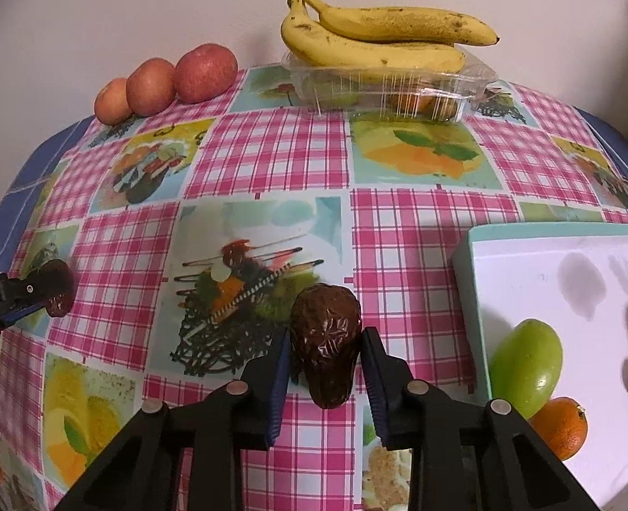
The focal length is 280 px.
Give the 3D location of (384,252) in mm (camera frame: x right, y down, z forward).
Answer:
(41, -2, 159)

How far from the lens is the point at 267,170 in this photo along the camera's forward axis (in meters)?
0.20

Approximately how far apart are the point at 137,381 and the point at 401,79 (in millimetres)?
281

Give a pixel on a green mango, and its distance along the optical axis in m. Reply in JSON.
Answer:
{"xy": [526, 368], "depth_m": 0.087}

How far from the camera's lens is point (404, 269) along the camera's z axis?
6.04 inches

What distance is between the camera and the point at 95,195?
216mm

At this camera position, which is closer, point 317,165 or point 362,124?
point 317,165

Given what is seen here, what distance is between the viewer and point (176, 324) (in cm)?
15.0

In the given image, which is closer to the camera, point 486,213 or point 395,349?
point 395,349

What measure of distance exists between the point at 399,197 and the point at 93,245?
0.25 m

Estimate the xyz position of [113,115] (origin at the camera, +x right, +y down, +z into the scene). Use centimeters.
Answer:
(-27.5, -19.3, 27.7)

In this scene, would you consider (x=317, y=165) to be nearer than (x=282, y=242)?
No

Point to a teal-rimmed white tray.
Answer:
[567,241]

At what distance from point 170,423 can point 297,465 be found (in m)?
0.08

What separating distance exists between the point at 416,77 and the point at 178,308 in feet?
0.78

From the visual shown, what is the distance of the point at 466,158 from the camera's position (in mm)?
189

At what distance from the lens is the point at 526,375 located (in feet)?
0.28

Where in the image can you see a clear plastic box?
(389,90)

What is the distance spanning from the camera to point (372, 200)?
6.86 inches

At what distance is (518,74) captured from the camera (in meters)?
0.26
